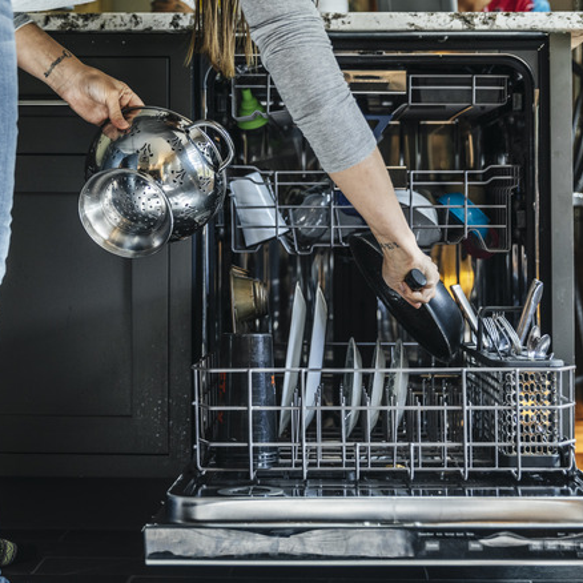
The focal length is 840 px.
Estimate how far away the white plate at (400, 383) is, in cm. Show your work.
Endpoints: (400, 340), (398, 425)
Actual size: about 12.7 cm
Size in the image = sqrt((400 - 398)^2 + (425 - 340)^2) = 85 px
Depth = focal length * actual size / size in the image = 840 * 12.7 / 85 = 125.5 cm
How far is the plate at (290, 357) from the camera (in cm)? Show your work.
Endpoints: (301, 284), (283, 432)
Actual size: about 23.0 cm
Size in the image = sqrt((301 - 283)^2 + (432 - 284)^2) = 149 px
Depth = focal length * actual size / size in the image = 840 * 23.0 / 149 = 129.7 cm
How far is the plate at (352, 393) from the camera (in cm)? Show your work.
Endpoints: (350, 338), (349, 435)
Actual size: about 15.4 cm
Size in the image = sqrt((350 - 349)^2 + (435 - 338)^2) = 97 px
Depth = focal length * actual size / size in the image = 840 * 15.4 / 97 = 133.4 cm
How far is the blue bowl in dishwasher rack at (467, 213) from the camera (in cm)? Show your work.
Endpoints: (443, 194), (487, 235)
Actual size: about 10.4 cm
Size in the image = sqrt((487 - 443)^2 + (235 - 194)^2) = 60 px
Depth = focal length * actual size / size in the image = 840 * 10.4 / 60 = 145.6 cm
